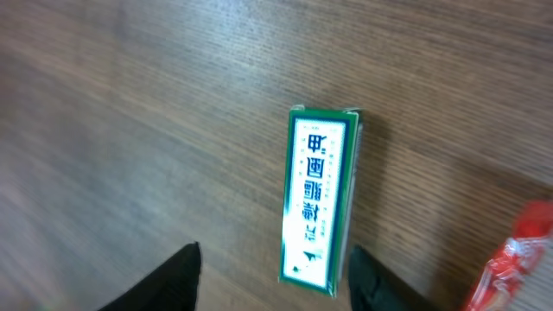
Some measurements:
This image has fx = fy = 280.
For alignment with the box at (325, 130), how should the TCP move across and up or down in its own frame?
0.023 m right, 0.028 m up

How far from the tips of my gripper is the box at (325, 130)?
0.061 m

